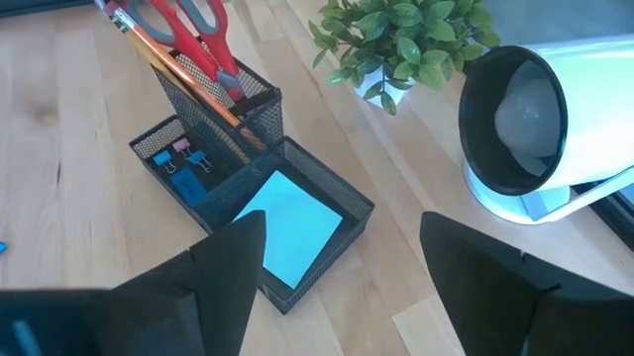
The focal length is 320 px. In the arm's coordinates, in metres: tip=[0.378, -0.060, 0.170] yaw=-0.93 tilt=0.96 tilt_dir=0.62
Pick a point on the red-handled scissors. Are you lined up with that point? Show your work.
Red-handled scissors: pixel (181, 40)
Where the gripper would land if it went straight down: (324, 325)
Error right in the image: about -0.118 m
Error up in the image: about 0.189 m
Image right, in the arm's axes = (cos(yaw), sin(yaw)) = (cos(-0.93), sin(-0.93)) = (0.598, -0.802)
Image up, in the arm's axes = (-sin(yaw), cos(yaw)) = (0.802, 0.598)
Move = error right * image right + error up * image up = -0.118 * (0.598, -0.802) + 0.189 * (0.802, 0.598) = (0.081, 0.208) m
Target = tip + move = (0.378, -0.060) + (0.081, 0.208) = (0.459, 0.148) m
Distance to move = sqrt(0.081^2 + 0.208^2) = 0.223 m
Lined up (within 0.02 m)? 0.223 >= 0.02, so no
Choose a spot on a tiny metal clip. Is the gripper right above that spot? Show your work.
Tiny metal clip: pixel (161, 158)
Where the gripper would land if it went straight down: (324, 325)
Error right in the image: about -0.162 m
Error up in the image: about 0.149 m
Image right, in the arm's axes = (cos(yaw), sin(yaw)) = (cos(-0.93), sin(-0.93)) = (0.598, -0.802)
Image up, in the arm's axes = (-sin(yaw), cos(yaw)) = (0.802, 0.598)
Move = error right * image right + error up * image up = -0.162 * (0.598, -0.802) + 0.149 * (0.802, 0.598) = (0.023, 0.219) m
Target = tip + move = (0.378, -0.060) + (0.023, 0.219) = (0.401, 0.159) m
Distance to move = sqrt(0.023^2 + 0.219^2) = 0.220 m
Lined up (within 0.02 m)? 0.220 >= 0.02, so no
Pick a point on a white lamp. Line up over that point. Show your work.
White lamp: pixel (547, 120)
Where the gripper would land if it went straight down: (324, 325)
Error right in the image: about 0.154 m
Error up in the image: about 0.115 m
Image right, in the arm's axes = (cos(yaw), sin(yaw)) = (cos(-0.93), sin(-0.93)) = (0.598, -0.802)
Image up, in the arm's axes = (-sin(yaw), cos(yaw)) = (0.802, 0.598)
Move = error right * image right + error up * image up = 0.154 * (0.598, -0.802) + 0.115 * (0.802, 0.598) = (0.184, -0.055) m
Target = tip + move = (0.378, -0.060) + (0.184, -0.055) = (0.562, -0.115) m
Distance to move = sqrt(0.184^2 + (-0.055)^2) = 0.192 m
Lined up already (within 0.02 m)? 0.192 >= 0.02, so no
